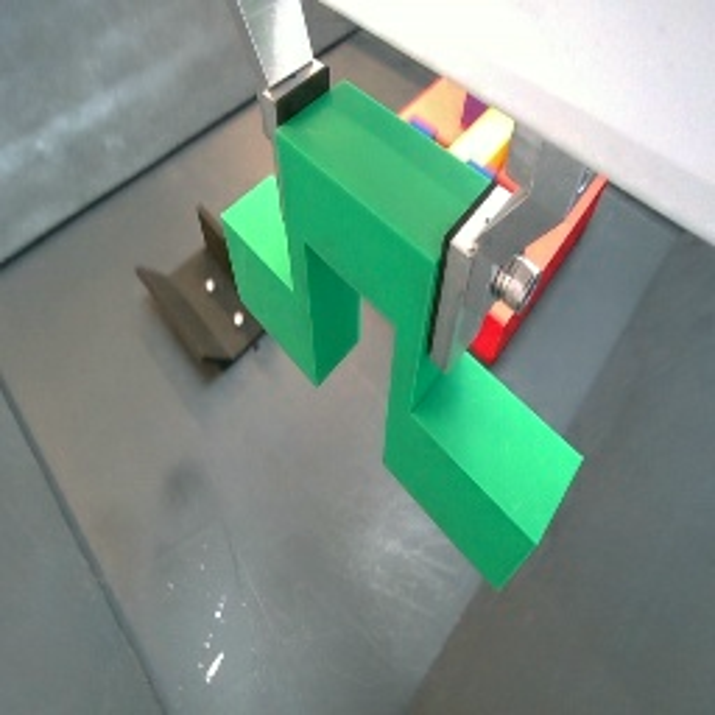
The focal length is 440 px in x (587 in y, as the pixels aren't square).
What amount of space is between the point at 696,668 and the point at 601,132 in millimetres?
258

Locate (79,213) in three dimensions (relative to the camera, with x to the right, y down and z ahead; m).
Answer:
(-0.335, -0.134, 0.537)

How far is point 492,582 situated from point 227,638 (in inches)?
9.67

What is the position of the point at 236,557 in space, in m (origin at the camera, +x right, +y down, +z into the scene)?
(-0.094, 0.125, 0.361)

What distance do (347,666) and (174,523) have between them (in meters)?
0.17

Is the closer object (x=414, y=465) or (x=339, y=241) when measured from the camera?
(x=339, y=241)

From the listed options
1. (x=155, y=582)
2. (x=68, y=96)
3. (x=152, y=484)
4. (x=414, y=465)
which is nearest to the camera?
(x=414, y=465)

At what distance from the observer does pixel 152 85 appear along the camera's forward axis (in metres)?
0.57

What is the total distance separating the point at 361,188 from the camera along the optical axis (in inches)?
4.63

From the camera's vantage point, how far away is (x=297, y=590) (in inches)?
13.78

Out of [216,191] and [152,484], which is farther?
[216,191]

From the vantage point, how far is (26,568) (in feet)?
1.03

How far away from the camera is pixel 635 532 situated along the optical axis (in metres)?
0.29

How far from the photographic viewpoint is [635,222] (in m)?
0.54

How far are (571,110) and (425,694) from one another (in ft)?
1.04

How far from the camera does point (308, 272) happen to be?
161 mm

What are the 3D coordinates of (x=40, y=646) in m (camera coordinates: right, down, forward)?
(-0.205, 0.144, 0.287)

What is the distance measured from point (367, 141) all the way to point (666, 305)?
0.45m

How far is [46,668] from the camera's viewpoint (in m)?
0.28

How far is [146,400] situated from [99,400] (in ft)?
0.15

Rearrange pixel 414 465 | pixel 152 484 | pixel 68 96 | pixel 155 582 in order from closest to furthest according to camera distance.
pixel 414 465, pixel 155 582, pixel 152 484, pixel 68 96

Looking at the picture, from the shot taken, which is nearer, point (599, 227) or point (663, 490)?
point (663, 490)

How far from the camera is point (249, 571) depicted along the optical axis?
0.36 metres
